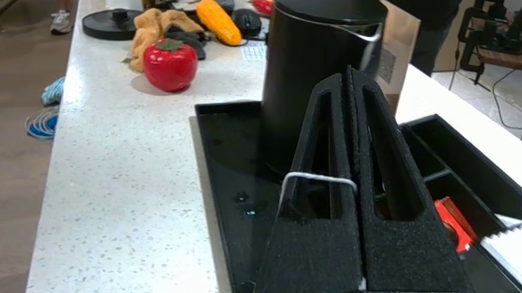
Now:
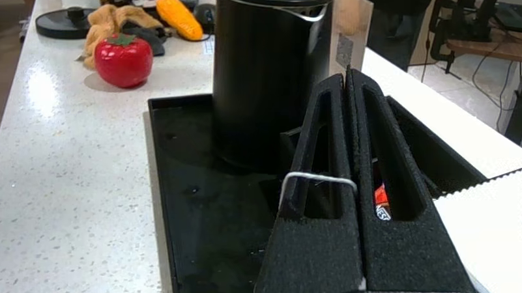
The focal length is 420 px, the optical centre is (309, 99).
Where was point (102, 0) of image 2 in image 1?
[144, 3]
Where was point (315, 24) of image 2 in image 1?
[370, 43]
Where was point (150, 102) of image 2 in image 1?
[197, 107]
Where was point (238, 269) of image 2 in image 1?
hidden
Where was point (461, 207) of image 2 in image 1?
out of view
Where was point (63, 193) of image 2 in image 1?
[120, 195]
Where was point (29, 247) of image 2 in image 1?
[93, 246]
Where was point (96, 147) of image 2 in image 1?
[147, 150]
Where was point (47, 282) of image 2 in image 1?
[113, 282]
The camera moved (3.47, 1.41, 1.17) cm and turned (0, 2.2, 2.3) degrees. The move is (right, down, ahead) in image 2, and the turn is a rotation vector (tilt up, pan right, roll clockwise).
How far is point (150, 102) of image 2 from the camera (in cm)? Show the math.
Same point in image 1: (197, 107)
Lens distortion: small
Without the rotation = (197, 107) rotated by (0, -2.2, -2.3) degrees = (180, 112)
Disparity in x = 180 - 150 = 30 px
Pixels from centre = 180 - 309 = -129 px
Depth = (focal length × move right - pixels from centre × move ahead) / disparity = (420 × 3.47 - (-129) × 1.17) / 30 = (1457.4 - (-150.93)) / 30 = 1608.33 / 30 = 53.6 cm
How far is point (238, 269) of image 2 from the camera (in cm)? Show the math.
Same point in image 1: hidden, so can't triangulate
Depth ≈ 33.4 cm
